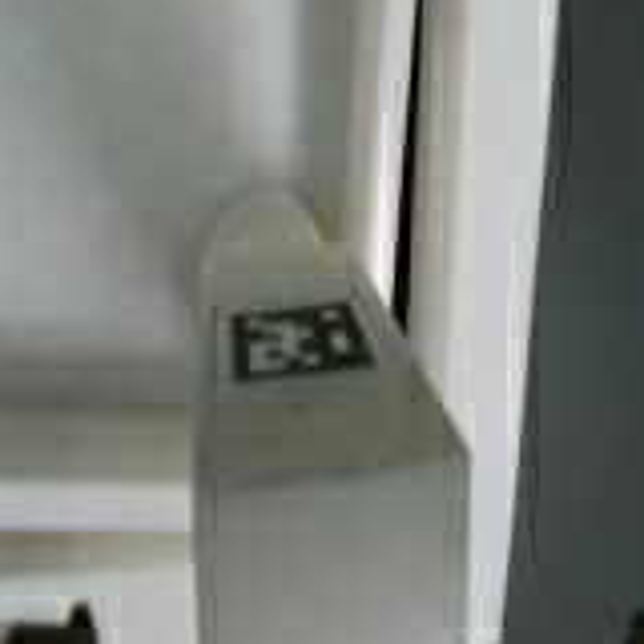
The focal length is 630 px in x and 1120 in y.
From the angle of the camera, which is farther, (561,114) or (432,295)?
(561,114)

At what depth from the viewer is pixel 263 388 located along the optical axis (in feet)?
0.270

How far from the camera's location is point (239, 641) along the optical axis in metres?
0.066

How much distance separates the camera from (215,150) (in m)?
0.155

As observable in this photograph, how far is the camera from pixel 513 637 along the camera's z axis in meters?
0.198

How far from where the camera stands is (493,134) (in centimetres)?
13.8

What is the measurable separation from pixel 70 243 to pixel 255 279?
0.198 feet

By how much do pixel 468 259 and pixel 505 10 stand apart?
31 mm

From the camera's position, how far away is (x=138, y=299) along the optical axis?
0.518ft

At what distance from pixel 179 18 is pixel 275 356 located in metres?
0.077

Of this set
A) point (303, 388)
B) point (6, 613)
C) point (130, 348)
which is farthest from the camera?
point (130, 348)

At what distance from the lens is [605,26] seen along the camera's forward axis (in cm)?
16.9

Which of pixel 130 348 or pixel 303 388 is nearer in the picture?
pixel 303 388

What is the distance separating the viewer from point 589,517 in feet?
0.640

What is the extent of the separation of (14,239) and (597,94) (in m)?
0.150

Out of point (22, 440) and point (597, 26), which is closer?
point (22, 440)

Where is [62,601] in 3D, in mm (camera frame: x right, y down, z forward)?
(-57, 35, 139)

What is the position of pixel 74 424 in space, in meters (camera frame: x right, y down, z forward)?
(-0.060, 0.014, 0.155)

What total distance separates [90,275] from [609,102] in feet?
0.453

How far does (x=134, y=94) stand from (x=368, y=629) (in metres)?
0.106

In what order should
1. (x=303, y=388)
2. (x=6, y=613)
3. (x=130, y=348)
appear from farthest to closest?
(x=130, y=348) > (x=6, y=613) > (x=303, y=388)

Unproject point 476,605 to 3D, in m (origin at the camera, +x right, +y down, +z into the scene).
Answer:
(0.039, 0.040, 0.160)

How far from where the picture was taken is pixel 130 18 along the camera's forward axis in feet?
0.481
